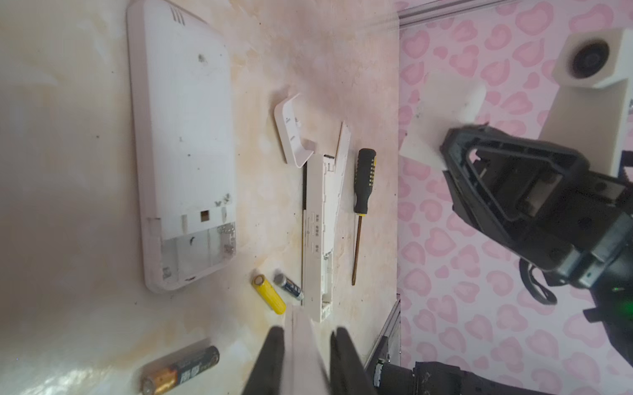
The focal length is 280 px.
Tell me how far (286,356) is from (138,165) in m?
0.102

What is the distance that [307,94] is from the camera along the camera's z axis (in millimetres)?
280

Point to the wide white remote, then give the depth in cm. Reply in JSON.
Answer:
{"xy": [180, 140], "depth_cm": 12.9}

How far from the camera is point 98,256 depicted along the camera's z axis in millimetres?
116

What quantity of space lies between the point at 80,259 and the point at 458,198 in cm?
21.3

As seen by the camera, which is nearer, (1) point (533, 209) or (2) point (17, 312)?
(2) point (17, 312)

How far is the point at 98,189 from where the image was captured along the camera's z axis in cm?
11.5

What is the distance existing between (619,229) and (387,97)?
20.21 inches

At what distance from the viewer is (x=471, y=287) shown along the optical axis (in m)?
0.755

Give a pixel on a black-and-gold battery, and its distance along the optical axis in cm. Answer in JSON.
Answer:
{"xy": [180, 372], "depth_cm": 14.6}

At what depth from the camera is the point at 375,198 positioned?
1.779 feet

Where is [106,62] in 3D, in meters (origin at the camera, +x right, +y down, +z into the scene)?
(-0.090, -0.055, 0.115)

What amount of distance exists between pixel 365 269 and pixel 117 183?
1.373 ft

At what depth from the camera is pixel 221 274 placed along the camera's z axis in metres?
0.182

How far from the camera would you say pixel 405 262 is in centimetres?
81.9

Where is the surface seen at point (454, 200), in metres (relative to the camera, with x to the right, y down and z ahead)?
(0.098, 0.002, 0.204)

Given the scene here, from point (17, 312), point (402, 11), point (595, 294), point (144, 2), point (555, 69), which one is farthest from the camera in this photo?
point (402, 11)

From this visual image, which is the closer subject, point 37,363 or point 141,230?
point 37,363

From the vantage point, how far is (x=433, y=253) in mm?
788
